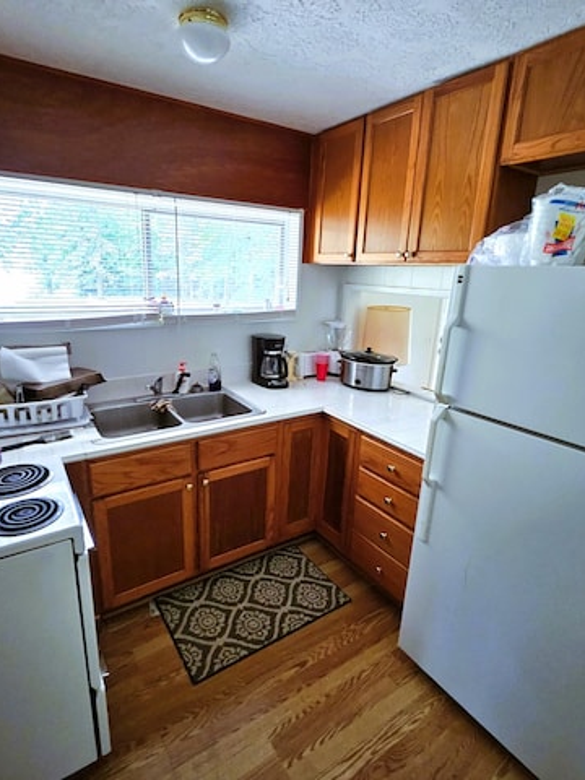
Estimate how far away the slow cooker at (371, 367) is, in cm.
232.6
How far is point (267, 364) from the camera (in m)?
2.352
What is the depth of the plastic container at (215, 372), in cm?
228.3
